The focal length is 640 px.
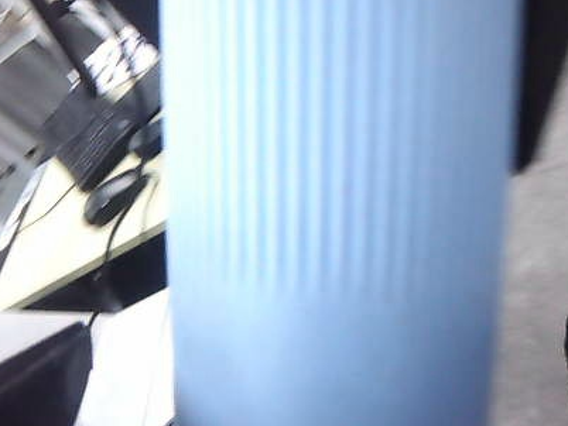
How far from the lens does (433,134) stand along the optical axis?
9.4cm

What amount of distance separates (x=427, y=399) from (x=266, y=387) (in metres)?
0.025

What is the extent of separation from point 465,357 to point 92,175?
90.0 centimetres

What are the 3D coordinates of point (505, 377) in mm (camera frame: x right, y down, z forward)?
(143, 107, 410)

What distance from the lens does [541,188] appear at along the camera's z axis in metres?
0.481

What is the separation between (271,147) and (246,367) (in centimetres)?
3.4

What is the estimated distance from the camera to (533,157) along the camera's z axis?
0.410 feet

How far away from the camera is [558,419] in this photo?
0.374 meters

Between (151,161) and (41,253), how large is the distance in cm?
22.3

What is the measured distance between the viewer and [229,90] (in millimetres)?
94

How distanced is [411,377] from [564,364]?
0.114ft

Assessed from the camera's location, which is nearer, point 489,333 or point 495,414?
point 489,333

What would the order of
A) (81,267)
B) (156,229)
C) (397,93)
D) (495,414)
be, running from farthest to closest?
(81,267)
(156,229)
(495,414)
(397,93)

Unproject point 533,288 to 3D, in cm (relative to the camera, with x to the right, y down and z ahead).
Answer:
(17.3, 5.2, 43.5)

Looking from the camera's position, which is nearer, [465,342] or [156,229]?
[465,342]

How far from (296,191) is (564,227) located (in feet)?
1.335

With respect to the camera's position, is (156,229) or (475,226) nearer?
(475,226)

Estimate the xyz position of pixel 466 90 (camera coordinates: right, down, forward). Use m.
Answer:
(0.028, -0.019, 0.097)

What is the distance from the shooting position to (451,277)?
9.8 centimetres

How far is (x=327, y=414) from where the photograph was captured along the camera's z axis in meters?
0.096

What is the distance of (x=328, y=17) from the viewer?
0.294 ft

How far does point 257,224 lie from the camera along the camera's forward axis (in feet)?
0.312

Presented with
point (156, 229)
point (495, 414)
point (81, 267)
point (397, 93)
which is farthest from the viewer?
point (81, 267)
